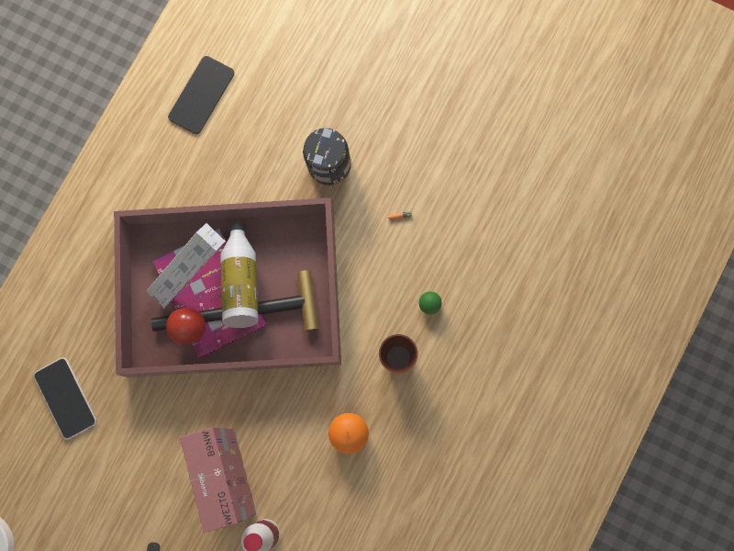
Measured across, the phone located at (65, 399) comes to 0.07 m.
The real-world length of the phone located at (65, 399) comes to approximately 0.14 m.
